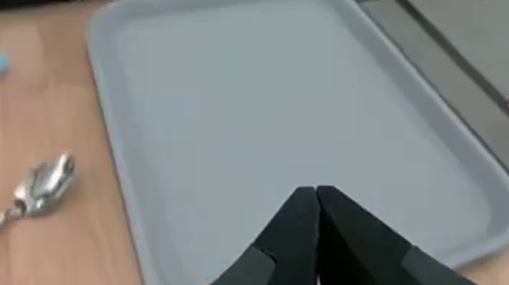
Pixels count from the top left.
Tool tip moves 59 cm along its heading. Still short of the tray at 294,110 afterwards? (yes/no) no
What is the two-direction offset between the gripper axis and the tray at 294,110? right 2.0 cm, then down 10.6 cm
